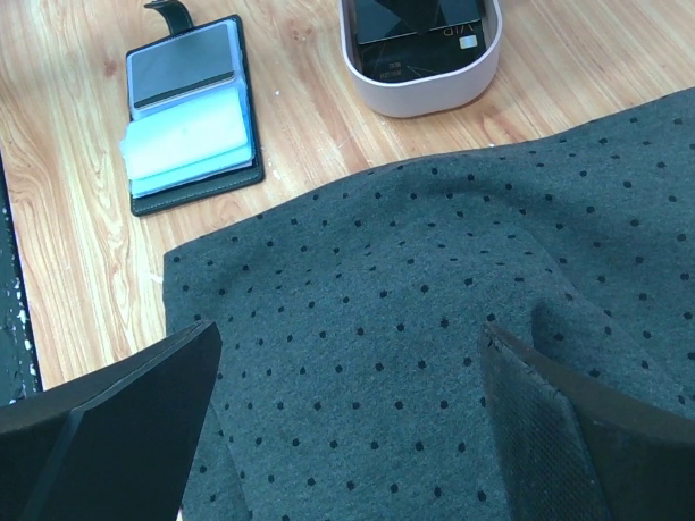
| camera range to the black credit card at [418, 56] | 33.7cm |
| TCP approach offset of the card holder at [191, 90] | 26.7cm |
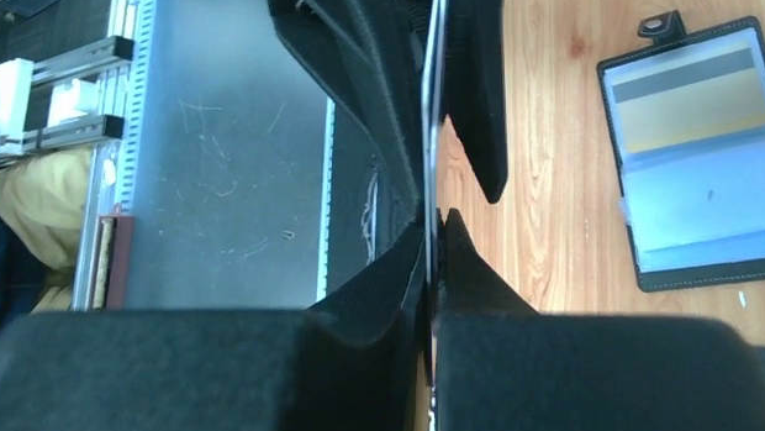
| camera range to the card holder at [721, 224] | 30.6cm |
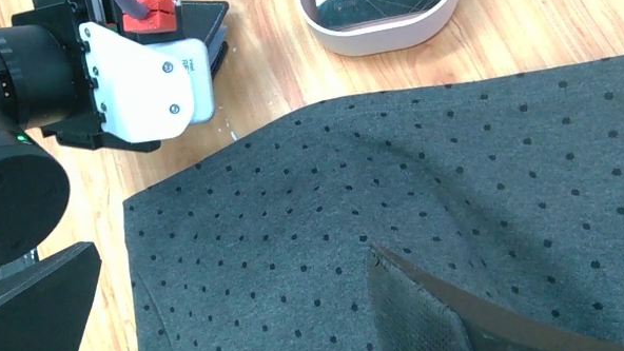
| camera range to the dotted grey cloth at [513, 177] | 25.6cm |
